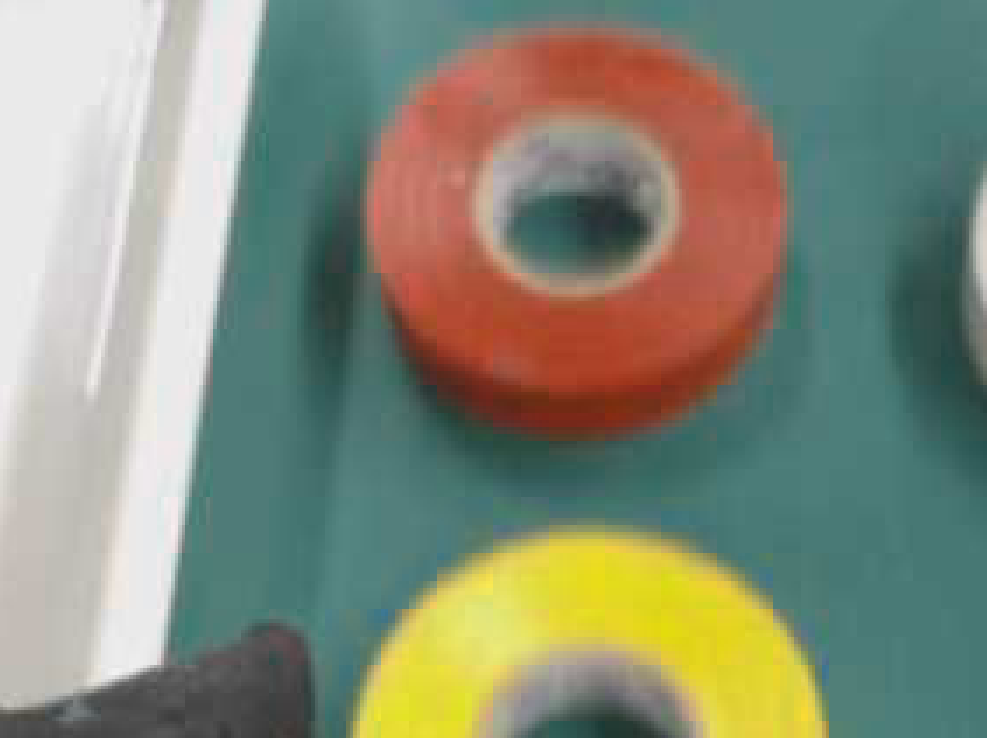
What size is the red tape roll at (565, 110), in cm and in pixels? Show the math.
Physical span ≈ 7.2 cm
Opposite edges: (369, 232), (785, 232)
Span in the image = 785 - 369 = 416 px
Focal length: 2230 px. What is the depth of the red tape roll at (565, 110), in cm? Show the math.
Depth = focal length * physical span / span in the image = 2230 * 7.2 / 416 = 38.6 cm
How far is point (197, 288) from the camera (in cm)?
35.5
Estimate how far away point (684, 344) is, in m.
0.38
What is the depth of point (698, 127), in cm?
39.7
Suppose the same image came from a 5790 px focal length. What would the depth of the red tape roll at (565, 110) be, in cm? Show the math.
Depth = focal length * physical span / span in the image = 5790 * 7.2 / 416 = 100.2 cm
